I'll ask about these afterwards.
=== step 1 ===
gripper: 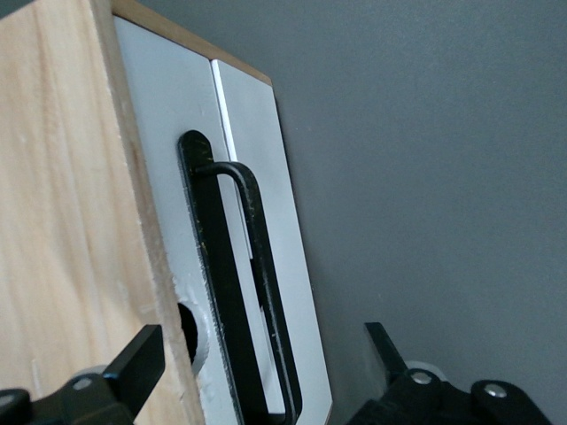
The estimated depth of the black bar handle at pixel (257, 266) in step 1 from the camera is 192 millimetres.
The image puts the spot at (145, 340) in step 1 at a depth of 134 millimetres.
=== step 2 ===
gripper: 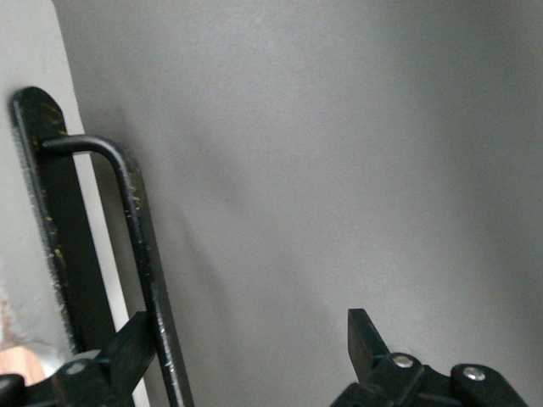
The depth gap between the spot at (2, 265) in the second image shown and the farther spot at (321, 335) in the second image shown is 191 millimetres.
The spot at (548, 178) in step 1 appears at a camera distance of 275 millimetres.
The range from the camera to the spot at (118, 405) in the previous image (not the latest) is 87 millimetres.
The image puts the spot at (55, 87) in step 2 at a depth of 146 millimetres.
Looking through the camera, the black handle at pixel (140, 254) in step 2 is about 135 millimetres away.
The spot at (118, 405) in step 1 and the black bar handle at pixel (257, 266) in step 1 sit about 110 millimetres from each other.
